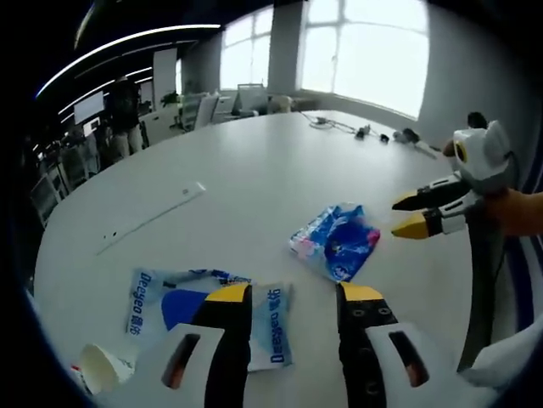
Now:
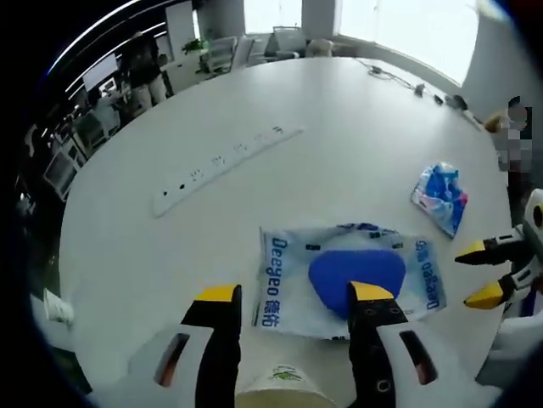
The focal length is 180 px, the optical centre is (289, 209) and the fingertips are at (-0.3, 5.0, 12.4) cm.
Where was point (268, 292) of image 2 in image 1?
[134, 309]
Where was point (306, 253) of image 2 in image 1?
[163, 289]
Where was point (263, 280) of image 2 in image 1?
[131, 299]
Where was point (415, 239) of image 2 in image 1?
[269, 287]
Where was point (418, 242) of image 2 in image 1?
[272, 291]
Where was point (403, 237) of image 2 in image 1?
[255, 285]
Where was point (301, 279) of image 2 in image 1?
[157, 307]
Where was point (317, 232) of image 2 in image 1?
[172, 273]
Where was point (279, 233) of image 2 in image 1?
[147, 270]
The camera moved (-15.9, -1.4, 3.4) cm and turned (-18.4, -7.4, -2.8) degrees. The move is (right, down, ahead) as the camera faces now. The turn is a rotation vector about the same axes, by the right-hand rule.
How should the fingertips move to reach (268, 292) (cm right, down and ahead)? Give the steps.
Same point in image 1: (134, 309)
Lens distortion: too large to triangulate
Depth by eye ≈ 15.5 cm
Right of the camera ≈ -2.0 cm
Down from the camera ≈ 7.8 cm
Offset = (right, down, depth) - fingertips = (-2.0, 7.8, 15.5) - (-0.3, 5.0, 12.4) = (-1.7, 2.8, 3.1) cm
Between the fingers? no
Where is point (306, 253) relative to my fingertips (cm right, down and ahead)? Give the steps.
Same point in image 1: (163, 289)
Lens distortion: too large to triangulate
Depth by eye ≈ 18.2 cm
Right of the camera = (x - centre x) · depth / focal length = (306 - 289) · 18.2 / 180 = 1.7 cm
Down from the camera = (y - centre y) · depth / focal length = (253 - 209) · 18.2 / 180 = 4.4 cm
Offset = (right, down, depth) - fingertips = (1.7, 4.4, 18.2) - (-0.3, 5.0, 12.4) = (2.0, -0.6, 5.8) cm
Between the fingers? no
